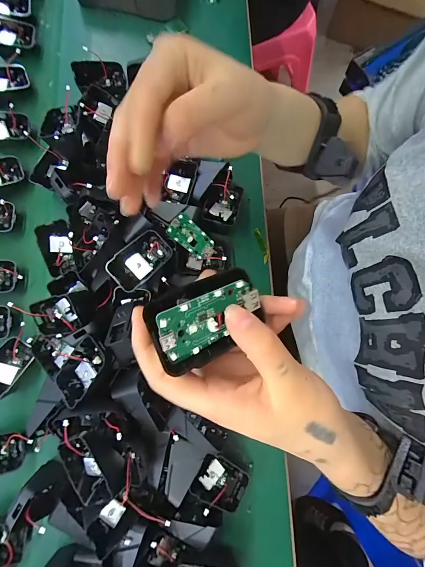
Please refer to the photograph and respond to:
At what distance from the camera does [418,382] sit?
211mm

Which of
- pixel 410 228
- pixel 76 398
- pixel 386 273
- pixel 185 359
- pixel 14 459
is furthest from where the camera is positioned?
pixel 14 459

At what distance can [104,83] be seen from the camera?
0.427m

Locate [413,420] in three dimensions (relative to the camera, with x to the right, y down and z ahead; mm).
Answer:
(144, 98, 221)

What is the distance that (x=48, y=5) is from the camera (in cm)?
47.1

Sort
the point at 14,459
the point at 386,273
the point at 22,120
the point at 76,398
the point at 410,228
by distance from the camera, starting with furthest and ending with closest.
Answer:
the point at 22,120
the point at 14,459
the point at 76,398
the point at 386,273
the point at 410,228

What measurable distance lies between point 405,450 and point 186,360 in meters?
0.188

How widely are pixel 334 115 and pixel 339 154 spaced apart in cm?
4.9

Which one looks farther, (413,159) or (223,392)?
(413,159)

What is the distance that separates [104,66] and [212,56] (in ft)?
1.098

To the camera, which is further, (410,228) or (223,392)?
(410,228)

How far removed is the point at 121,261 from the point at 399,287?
27.1 cm

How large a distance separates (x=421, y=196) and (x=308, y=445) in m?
0.179

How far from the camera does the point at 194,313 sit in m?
0.169

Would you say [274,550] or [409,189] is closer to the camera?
[409,189]

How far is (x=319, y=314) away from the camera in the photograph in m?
0.378

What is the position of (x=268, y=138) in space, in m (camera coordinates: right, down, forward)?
(0.042, -0.107, 0.216)

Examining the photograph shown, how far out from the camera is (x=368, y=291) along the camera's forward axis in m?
0.255

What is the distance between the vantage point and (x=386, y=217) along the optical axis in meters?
0.229

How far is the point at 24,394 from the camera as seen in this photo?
398mm

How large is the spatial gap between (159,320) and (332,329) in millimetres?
251

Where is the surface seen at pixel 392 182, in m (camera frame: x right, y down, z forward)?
(0.139, -0.079, 0.229)

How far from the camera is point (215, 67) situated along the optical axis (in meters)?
0.169
